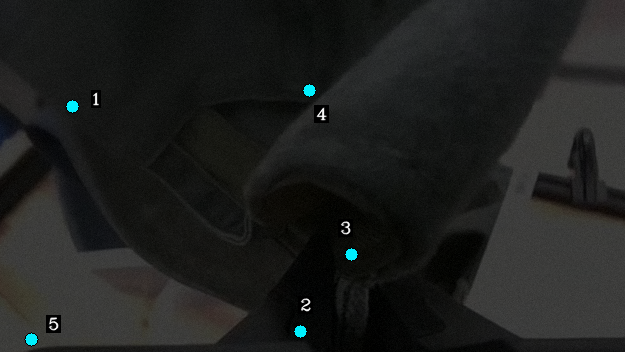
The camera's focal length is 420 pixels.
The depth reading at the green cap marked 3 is 9.2 cm.
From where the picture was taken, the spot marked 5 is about 48.5 cm away.
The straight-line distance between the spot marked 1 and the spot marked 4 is 8.0 cm.
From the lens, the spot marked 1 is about 14.0 cm away.
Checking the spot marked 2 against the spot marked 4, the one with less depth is the spot marked 2.
